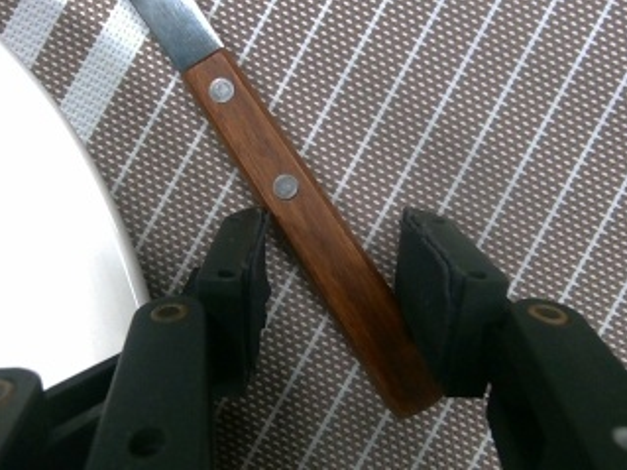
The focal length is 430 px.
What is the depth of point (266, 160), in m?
0.105
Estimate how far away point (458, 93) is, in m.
0.112
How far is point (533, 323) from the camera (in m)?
0.064
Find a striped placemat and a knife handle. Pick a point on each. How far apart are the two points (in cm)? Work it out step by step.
Striped placemat: pixel (512, 113), depth ≈ 11.2 cm
Knife handle: pixel (346, 278), depth ≈ 9.3 cm
Gap across the image ≈ 6.2 cm
Depth gap = 11.2 - 9.3 = 1.9 cm
Distance = √(gap across the image² + depth gap²) = √(6.2² + 1.9²) = 6.5 cm
